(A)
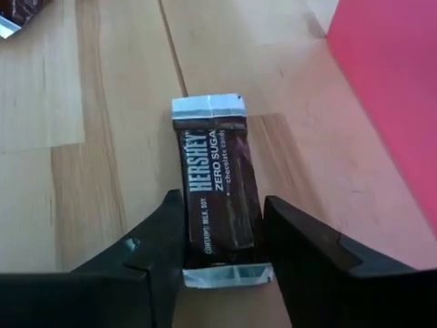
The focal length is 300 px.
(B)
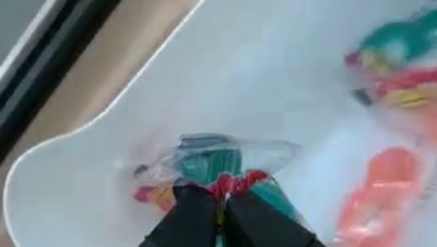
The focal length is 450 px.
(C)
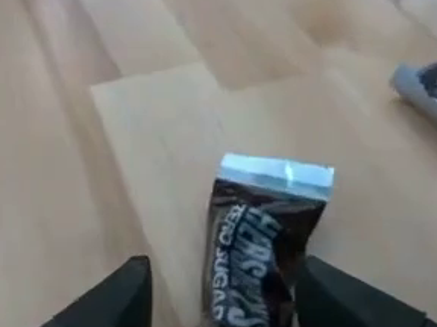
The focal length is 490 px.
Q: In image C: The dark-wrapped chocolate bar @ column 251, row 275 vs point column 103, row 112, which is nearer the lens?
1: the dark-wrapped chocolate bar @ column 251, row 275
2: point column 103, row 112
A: 1
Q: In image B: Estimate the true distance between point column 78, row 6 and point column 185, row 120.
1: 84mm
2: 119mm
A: 1
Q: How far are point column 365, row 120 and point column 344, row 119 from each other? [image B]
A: 8mm
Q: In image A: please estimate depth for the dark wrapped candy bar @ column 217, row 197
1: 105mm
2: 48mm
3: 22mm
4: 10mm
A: 1
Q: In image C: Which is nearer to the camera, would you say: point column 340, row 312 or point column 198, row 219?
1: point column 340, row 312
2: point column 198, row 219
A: 1
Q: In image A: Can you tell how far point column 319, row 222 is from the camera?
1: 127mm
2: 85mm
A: 2
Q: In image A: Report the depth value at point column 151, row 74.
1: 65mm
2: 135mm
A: 2
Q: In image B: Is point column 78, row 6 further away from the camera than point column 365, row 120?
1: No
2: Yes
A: 2
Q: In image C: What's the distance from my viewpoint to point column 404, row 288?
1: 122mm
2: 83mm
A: 1
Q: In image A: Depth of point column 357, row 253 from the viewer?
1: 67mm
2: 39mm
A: 1
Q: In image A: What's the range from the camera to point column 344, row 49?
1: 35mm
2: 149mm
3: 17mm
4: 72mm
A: 2
